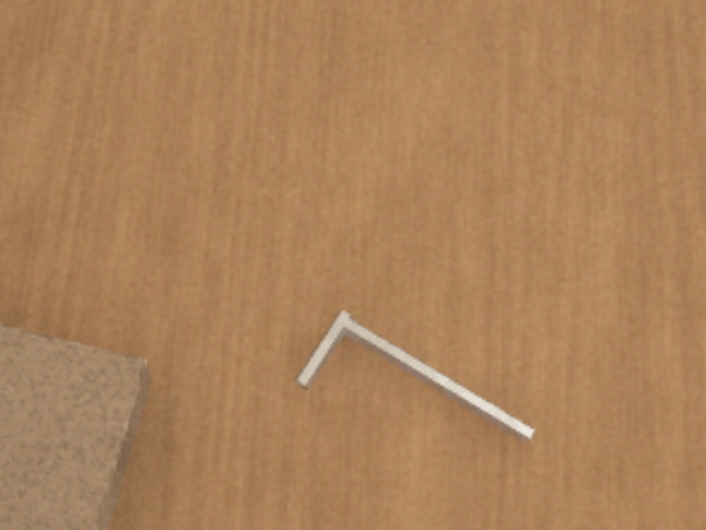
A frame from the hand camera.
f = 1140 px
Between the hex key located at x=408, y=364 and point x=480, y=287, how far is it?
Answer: 0.032 m
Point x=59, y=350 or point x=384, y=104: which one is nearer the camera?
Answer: point x=59, y=350
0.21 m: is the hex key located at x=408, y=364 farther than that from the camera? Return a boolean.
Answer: true
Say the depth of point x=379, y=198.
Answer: 0.318 m
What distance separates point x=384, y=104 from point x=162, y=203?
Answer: 0.070 m
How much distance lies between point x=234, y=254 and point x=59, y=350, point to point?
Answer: 0.058 m
